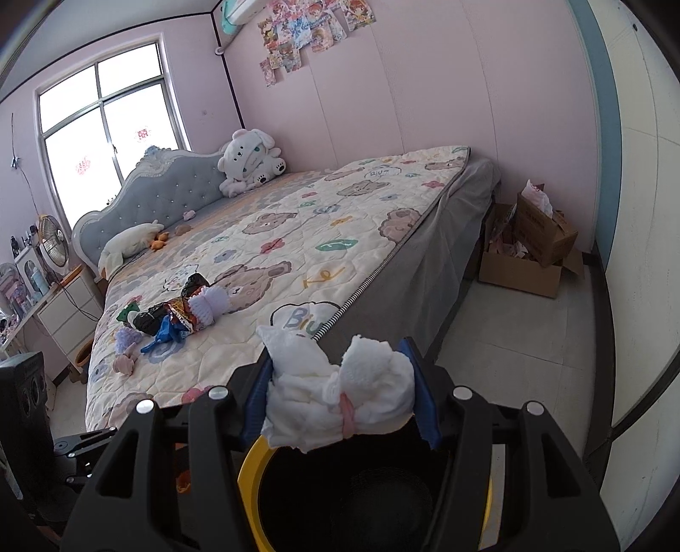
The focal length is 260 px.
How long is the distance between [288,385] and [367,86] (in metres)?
1.810

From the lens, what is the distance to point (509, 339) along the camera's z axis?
0.874 meters

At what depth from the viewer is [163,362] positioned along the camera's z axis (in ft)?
1.249

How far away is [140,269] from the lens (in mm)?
1119

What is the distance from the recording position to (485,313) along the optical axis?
102.6 cm

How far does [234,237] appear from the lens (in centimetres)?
93.7

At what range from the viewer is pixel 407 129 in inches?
55.38

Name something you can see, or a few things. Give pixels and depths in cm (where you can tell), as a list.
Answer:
- plush toy [251,161]: 212.4 cm
- nightstand [63,305]
- crumpled white tissue wad [340,403]: 9.0 cm
- open cardboard box [531,250]: 102.5 cm

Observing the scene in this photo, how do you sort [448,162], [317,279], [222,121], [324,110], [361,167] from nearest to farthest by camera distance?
[317,279]
[448,162]
[361,167]
[324,110]
[222,121]

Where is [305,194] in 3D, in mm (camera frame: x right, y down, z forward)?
(-182, -406, 1256)

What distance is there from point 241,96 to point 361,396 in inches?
118.93

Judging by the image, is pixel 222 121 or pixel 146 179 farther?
pixel 222 121

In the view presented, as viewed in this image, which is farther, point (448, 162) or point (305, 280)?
point (448, 162)

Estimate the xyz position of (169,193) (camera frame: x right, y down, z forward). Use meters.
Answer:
(-1.544, -0.738, 1.885)

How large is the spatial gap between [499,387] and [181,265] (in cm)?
122.7

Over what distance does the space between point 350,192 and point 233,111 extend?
2212 mm

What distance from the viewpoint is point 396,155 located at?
5.150ft

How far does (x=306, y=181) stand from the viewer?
1724 mm
